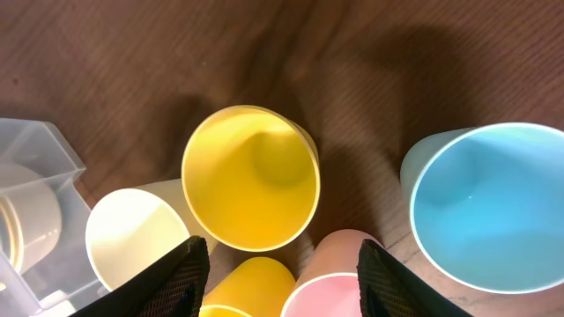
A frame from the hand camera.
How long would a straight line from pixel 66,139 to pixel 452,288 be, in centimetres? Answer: Around 36.6 cm.
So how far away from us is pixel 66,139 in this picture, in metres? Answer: About 0.280 m.
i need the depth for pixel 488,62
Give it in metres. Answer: Close to 0.186 m.
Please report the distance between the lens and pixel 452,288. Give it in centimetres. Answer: Close to 21.3 cm.
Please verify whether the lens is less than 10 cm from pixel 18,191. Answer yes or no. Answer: No
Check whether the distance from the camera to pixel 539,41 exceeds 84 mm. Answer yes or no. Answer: Yes
